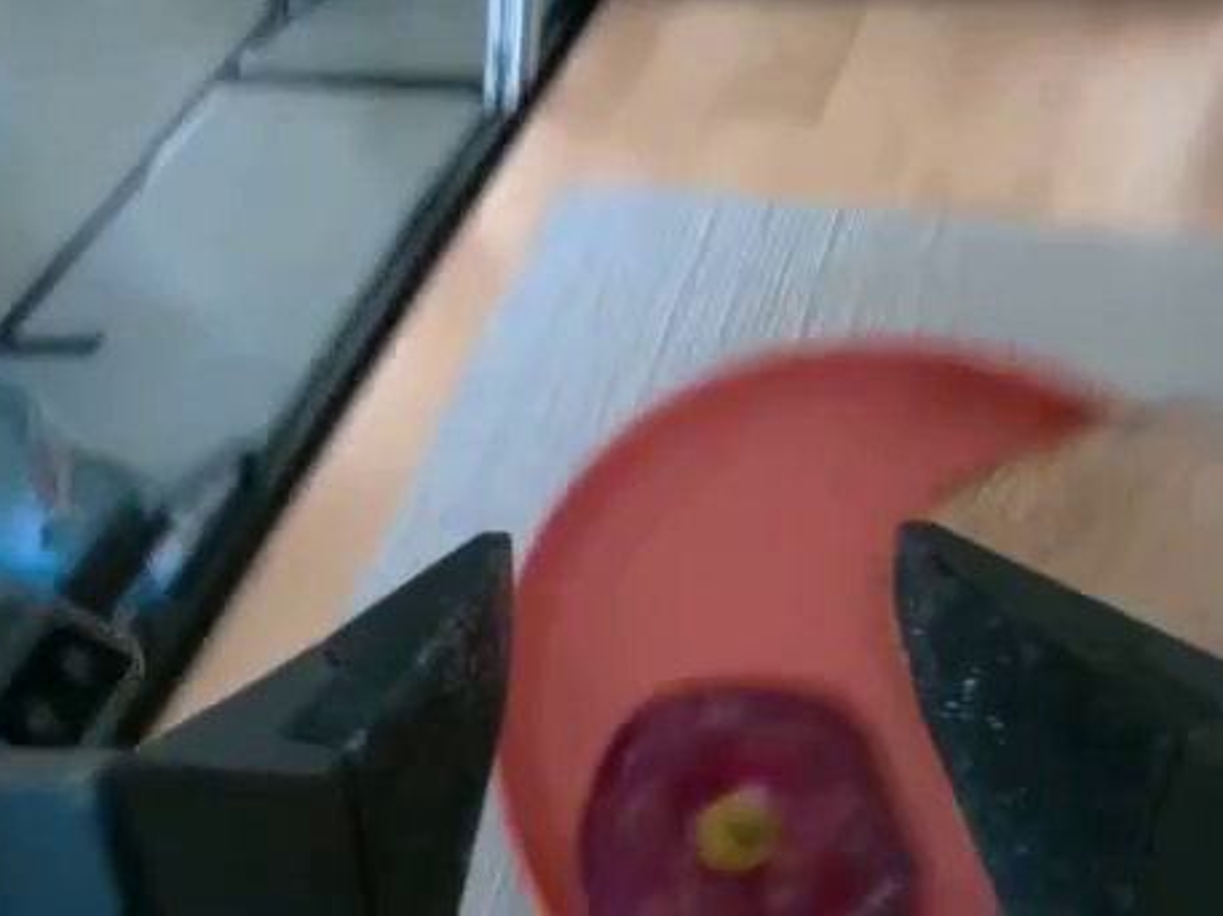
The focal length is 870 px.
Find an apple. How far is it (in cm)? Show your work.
Position in the image: (731, 807)
Opposite edges: (590, 802), (889, 802)
Size in the image = 889 − 590 = 299 px
Real size ≈ 5.7 cm
Depth = focal length × real size ÷ size in the image = 870 × 5.7 ÷ 299 = 16.6 cm
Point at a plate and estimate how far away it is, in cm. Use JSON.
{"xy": [796, 531], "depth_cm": 25.9}
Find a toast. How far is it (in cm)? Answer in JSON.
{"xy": [1184, 531], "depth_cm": 20.3}
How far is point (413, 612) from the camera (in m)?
0.08
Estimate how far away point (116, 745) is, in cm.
28.7
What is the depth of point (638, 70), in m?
0.44
